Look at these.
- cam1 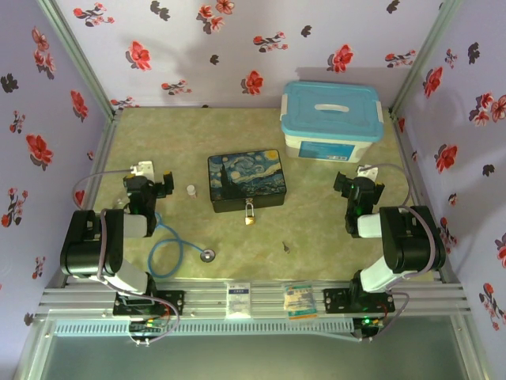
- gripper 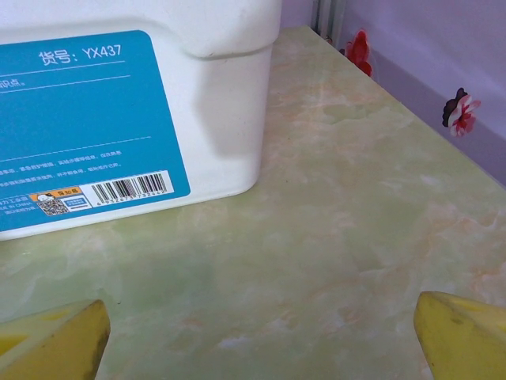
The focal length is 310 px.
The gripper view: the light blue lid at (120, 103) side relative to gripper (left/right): left
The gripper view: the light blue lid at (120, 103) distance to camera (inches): 5.3
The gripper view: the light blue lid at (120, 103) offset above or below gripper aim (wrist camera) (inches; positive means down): -2.0
